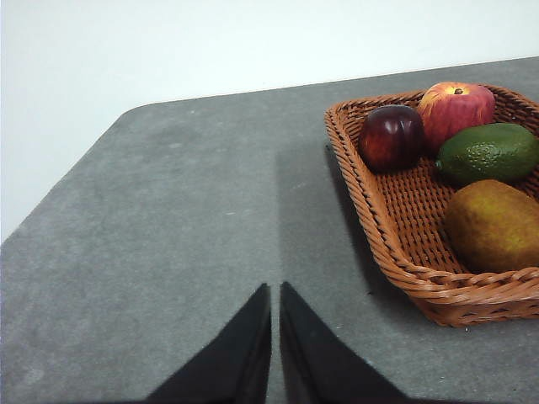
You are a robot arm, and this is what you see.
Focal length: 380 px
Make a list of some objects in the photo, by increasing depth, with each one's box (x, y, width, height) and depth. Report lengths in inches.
- green avocado: [444, 179, 95, 94], 9.6 in
- green avocado: [435, 123, 104, 62], 12.3 in
- brown wicker basket: [325, 84, 214, 243], 12.9 in
- dark red plum: [358, 105, 66, 68], 14.0 in

